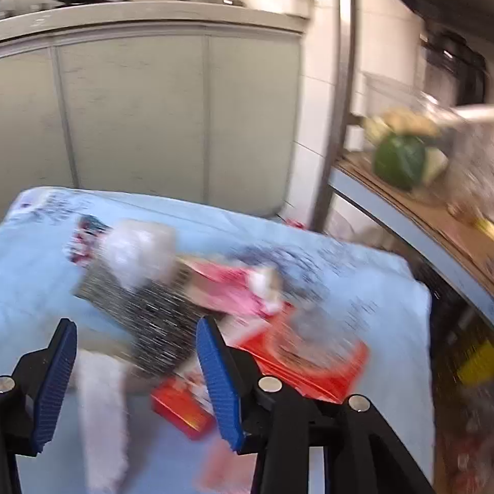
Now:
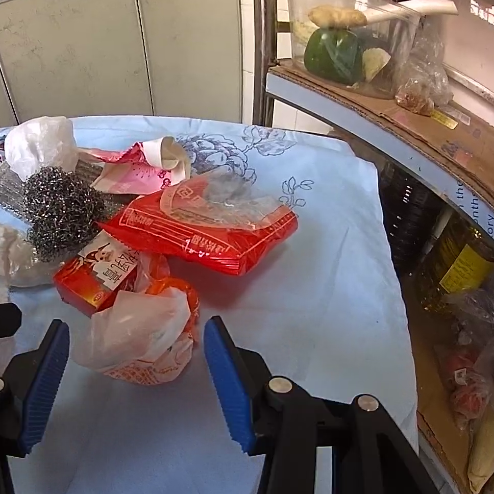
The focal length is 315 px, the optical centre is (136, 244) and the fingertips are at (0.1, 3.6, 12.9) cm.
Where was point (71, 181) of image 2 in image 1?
[176, 299]
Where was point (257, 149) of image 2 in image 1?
[332, 267]
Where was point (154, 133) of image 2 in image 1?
[238, 235]
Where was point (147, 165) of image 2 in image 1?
[244, 287]
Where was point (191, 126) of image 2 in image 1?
[270, 232]
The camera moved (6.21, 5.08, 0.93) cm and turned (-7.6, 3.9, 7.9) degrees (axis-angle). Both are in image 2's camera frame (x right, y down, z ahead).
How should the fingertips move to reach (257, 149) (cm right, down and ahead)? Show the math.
Same point in image 1: (332, 267)
Lens distortion: too large to triangulate
Depth ≈ 27.5 cm
Right of the camera ≈ 11.6 cm
Down from the camera ≈ -9.0 cm
Offset = (right, down, depth) − fingertips = (11.6, -9.0, 27.5) − (0.1, 3.6, 12.9) = (11.5, -12.6, 14.6) cm
Is that point where the fingertips would close? no
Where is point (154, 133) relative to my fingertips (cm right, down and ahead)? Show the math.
Same point in image 1: (238, 235)
Lens distortion: small
Without the rotation = (238, 235) rotated by (7.6, -3.9, -7.9) degrees = (211, 181)
Disparity in x = 211 − 154 = 57 px
Pixels from centre = 211 − 136 = 75 px
Depth = (focal length × move right − pixels from centre × move ahead) ÷ disparity = (315 × 6.21 − 75 × 0.93) ÷ 57 = (1956.15 − 69.75) ÷ 57 = 1886.4 ÷ 57 = 33.1 cm
Right of the camera ≈ 2.1 cm
Down from the camera ≈ -12.2 cm
Offset = (right, down, depth) − fingertips = (2.1, -12.2, 33.1) − (0.1, 3.6, 12.9) = (2.0, -15.8, 20.2) cm
Is that point where the fingertips would close? no
